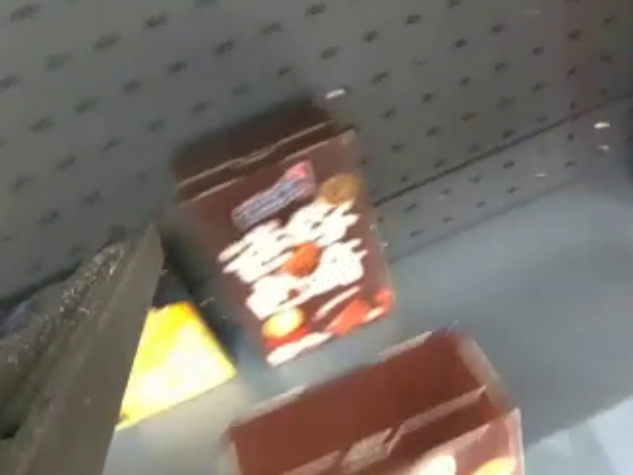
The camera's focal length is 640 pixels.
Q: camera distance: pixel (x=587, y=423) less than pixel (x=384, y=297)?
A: yes
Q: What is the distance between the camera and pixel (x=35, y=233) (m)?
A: 0.36
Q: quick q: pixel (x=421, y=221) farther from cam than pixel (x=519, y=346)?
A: yes
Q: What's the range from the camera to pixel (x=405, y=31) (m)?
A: 0.35
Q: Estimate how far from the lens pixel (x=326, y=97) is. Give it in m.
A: 0.36
